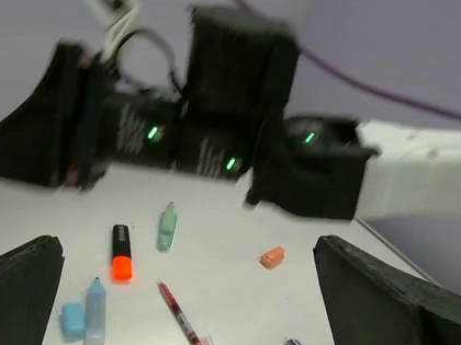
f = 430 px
The gripper's remaining advance to be level with the red pen is 13.0 centimeters.
Measured from the camera, the blue cap near (72, 311) is 51.7 centimeters away.
To center on the blue cap near (72, 311), the arm must translate left.
